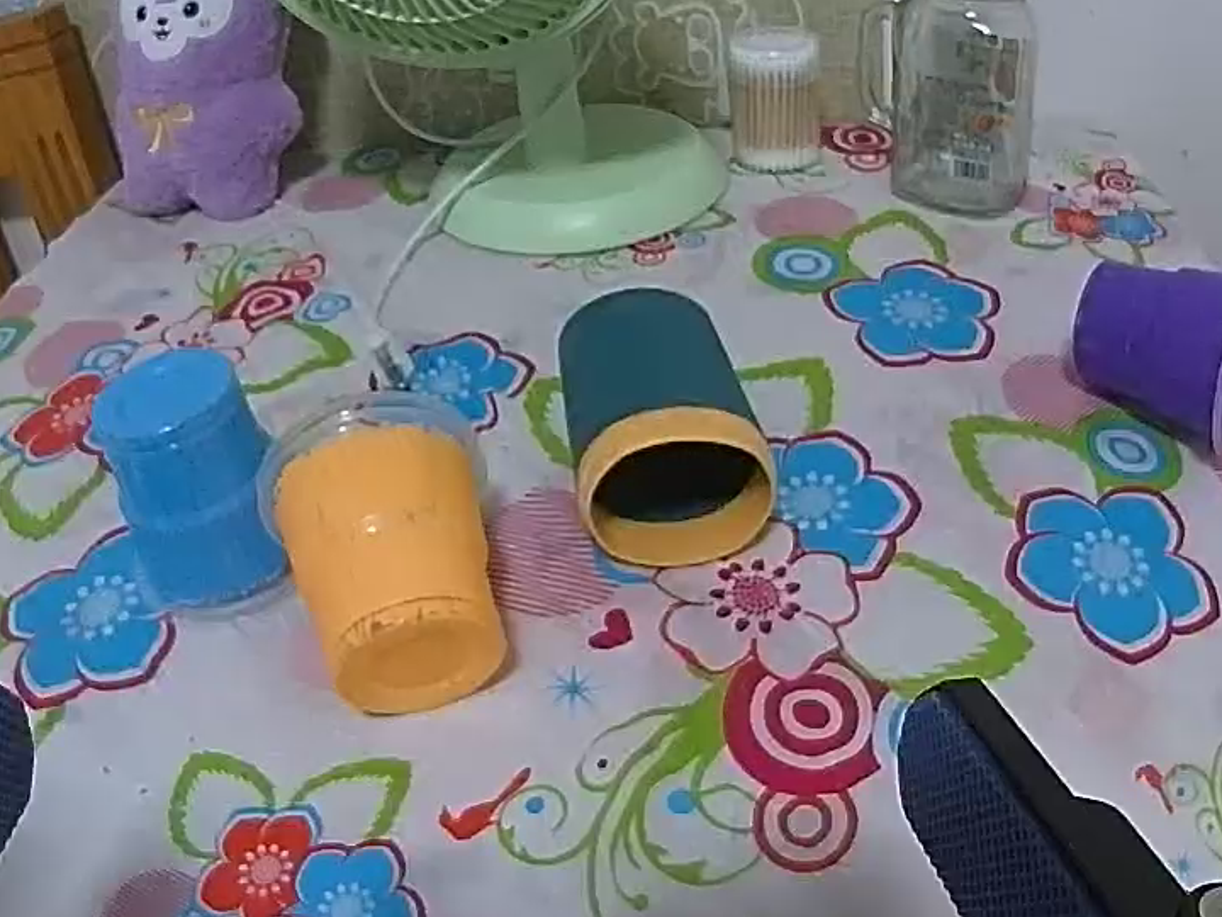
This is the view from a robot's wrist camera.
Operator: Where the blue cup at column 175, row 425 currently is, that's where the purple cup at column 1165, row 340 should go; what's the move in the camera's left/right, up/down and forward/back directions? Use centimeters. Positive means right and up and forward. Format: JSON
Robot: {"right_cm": -36.2, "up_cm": -3.0, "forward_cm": 0.1}
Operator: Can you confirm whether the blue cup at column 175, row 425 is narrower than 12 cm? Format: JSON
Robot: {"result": true}
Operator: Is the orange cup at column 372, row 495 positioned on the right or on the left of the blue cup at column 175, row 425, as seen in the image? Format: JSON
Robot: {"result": "right"}
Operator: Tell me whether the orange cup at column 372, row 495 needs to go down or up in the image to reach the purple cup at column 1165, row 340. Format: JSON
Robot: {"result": "up"}
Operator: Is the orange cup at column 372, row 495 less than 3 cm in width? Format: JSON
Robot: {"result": false}
